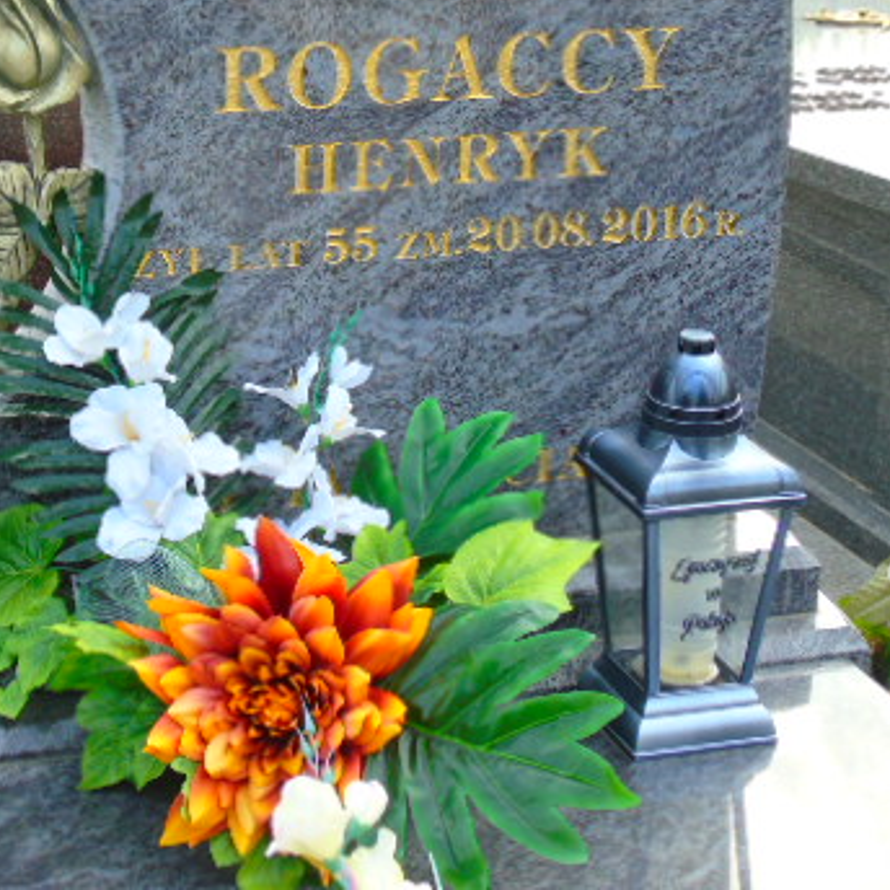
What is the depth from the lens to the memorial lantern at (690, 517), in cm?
195.9
